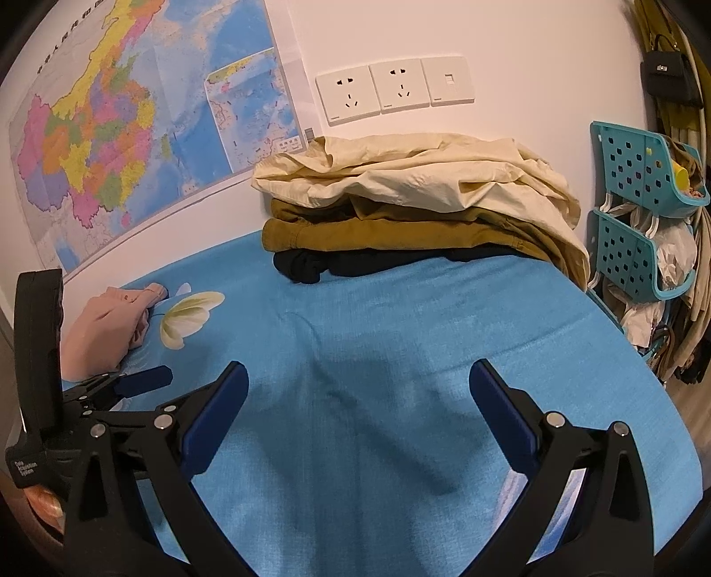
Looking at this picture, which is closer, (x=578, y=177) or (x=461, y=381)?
(x=461, y=381)

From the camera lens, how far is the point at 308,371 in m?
0.24

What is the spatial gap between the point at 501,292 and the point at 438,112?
319mm

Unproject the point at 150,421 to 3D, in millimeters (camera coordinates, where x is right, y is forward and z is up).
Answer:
(-67, 61, -43)

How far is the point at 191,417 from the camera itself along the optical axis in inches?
2.73

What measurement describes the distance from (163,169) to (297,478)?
0.52 m

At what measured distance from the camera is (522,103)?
0.36 metres

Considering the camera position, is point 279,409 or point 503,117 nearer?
point 279,409

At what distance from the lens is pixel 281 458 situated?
0.17m

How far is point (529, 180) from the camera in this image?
0.30 meters

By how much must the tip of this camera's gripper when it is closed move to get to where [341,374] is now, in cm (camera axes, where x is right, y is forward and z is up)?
(-1.5, 9.6, -3.8)

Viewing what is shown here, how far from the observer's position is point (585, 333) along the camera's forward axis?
0.584 feet

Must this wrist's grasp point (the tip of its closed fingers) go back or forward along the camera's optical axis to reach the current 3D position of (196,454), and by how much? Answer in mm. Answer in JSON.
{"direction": "back", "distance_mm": 66}

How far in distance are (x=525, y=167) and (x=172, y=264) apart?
649 mm

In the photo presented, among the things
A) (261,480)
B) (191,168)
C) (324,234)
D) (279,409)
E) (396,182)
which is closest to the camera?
(261,480)

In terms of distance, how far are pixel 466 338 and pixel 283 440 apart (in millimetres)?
173

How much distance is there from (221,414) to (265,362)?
7.09 inches

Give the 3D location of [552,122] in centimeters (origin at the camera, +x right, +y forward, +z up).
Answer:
(39.1, 37.2, 33.5)

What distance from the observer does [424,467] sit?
14.4 cm

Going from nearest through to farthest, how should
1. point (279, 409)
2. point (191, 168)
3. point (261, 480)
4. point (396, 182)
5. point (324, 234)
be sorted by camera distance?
point (261, 480) < point (279, 409) < point (396, 182) < point (324, 234) < point (191, 168)

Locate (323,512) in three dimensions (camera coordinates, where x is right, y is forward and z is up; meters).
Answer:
(-0.023, 0.131, -0.145)

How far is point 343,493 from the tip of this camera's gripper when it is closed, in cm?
9.8

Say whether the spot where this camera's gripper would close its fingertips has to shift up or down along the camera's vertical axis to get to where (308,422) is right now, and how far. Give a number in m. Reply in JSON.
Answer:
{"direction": "down", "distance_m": 0.069}

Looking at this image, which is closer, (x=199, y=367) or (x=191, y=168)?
(x=199, y=367)

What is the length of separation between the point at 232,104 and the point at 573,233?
53.8 centimetres

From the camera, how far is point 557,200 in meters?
0.35

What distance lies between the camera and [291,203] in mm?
342
